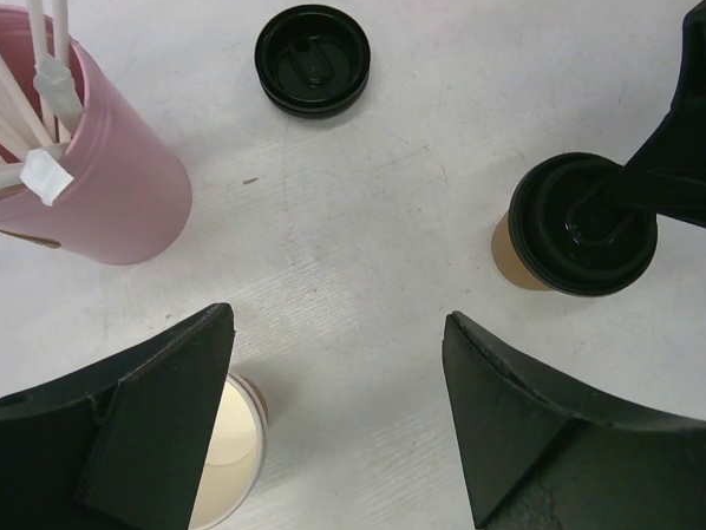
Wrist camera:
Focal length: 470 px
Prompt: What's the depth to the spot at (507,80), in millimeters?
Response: 396 mm.

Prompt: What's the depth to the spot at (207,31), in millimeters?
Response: 396 mm.

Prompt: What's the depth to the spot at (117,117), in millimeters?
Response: 245 mm.

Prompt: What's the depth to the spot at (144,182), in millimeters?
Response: 286 mm.

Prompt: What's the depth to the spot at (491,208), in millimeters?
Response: 376 mm.

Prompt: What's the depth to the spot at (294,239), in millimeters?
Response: 367 mm.

